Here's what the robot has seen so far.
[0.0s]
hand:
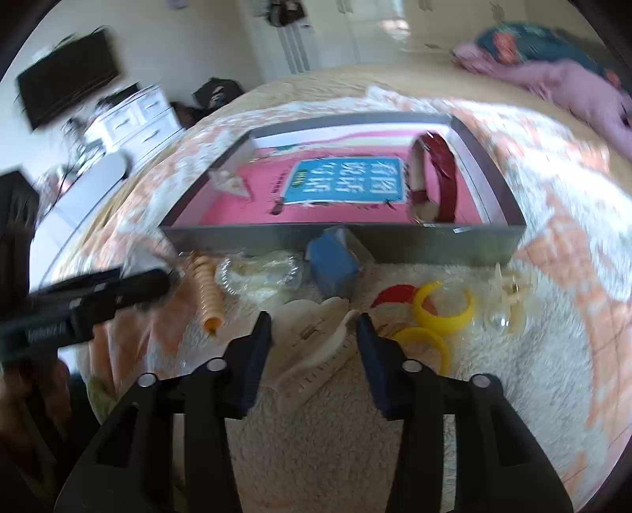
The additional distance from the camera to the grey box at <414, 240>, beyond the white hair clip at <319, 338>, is 0.9 inches.
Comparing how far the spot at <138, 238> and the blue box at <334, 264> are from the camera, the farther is the spot at <138, 238>.
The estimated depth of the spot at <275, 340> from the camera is 4.5 inches.
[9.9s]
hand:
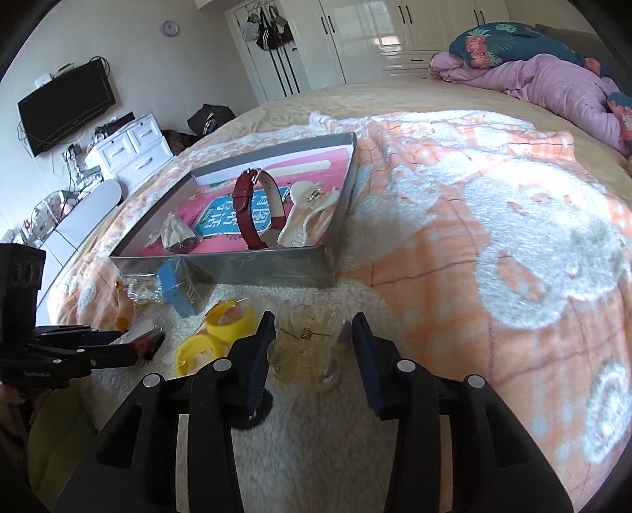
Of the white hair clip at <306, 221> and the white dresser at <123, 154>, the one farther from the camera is the white dresser.
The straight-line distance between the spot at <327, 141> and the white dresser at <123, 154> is 62.5 inches.
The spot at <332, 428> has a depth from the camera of 3.7 inches.
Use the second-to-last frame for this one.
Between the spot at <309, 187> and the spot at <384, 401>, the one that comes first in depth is the spot at <384, 401>.
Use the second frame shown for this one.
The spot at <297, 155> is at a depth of 13.0 inches.
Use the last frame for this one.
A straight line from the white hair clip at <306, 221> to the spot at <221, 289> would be 3.7 inches long.
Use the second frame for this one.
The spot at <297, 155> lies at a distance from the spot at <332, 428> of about 13.1 inches.
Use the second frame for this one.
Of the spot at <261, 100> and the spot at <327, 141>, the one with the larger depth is the spot at <261, 100>.
